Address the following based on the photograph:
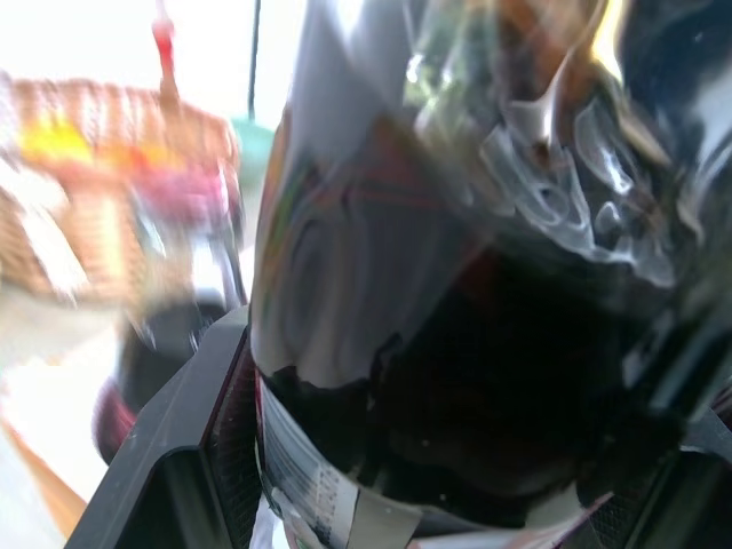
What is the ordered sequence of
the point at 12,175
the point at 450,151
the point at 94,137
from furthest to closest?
the point at 94,137 > the point at 12,175 > the point at 450,151

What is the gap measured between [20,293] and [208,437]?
31.4cm

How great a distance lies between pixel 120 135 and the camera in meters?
0.431

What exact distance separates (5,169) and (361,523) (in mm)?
305

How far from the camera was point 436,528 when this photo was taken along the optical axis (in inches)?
2.26

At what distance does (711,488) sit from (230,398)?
66mm

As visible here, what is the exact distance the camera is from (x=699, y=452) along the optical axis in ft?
0.192

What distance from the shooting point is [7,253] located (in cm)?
29.3

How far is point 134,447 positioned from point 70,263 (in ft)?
0.944

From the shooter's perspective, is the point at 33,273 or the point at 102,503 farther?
the point at 33,273

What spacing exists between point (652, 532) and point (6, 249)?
0.363 m

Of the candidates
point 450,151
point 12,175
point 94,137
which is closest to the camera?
point 450,151

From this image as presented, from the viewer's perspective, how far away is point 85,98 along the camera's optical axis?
1.350 feet

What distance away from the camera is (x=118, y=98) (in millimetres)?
422

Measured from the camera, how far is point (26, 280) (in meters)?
0.298

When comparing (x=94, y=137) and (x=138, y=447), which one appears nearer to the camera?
(x=138, y=447)

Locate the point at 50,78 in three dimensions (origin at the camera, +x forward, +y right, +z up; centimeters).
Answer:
(39.8, -28.2, 17.8)

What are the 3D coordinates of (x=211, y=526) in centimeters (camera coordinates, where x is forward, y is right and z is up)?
(6.4, -2.2, -3.6)

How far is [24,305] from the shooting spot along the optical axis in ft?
0.949

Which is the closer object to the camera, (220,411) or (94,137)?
(220,411)

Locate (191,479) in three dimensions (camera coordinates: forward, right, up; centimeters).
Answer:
(6.0, -2.3, -2.7)

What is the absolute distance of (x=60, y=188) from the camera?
11.00 inches
